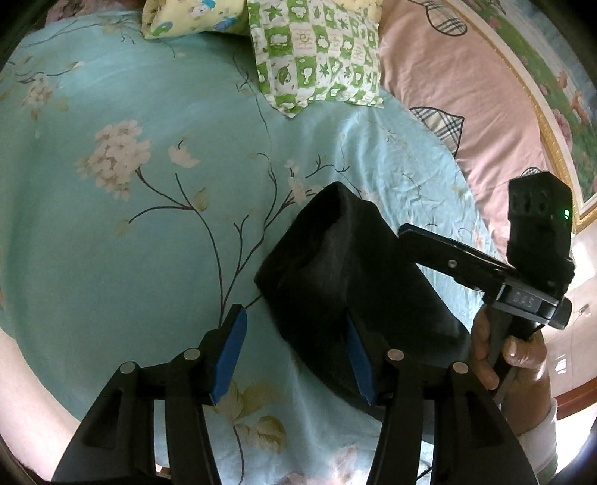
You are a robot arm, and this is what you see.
From the lens, the spot at (155, 246) is about 0.121 m away.
The image puts the spot at (137, 301) at a depth of 0.104 m.
In camera coordinates, the spot at (233, 75) has a depth of 0.224 m.
The spot at (291, 191) lies at roughly 0.197 m from the camera.
